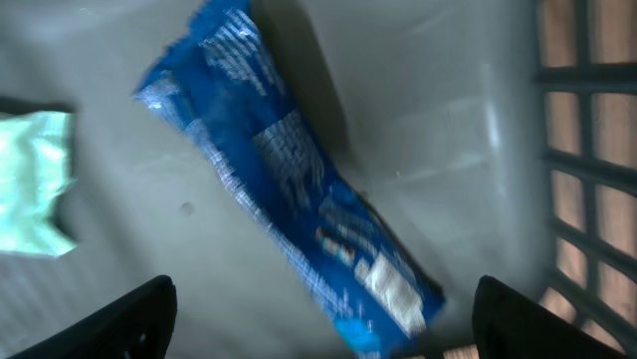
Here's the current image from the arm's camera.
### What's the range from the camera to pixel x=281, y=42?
The depth is 14.7 cm.

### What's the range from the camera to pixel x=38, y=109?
The depth is 16.1 cm.

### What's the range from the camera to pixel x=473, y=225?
The depth is 17.0 cm.

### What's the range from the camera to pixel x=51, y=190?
The depth is 16.4 cm.

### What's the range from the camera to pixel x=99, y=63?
The depth is 15.3 cm.

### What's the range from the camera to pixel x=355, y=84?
The depth is 15.1 cm.

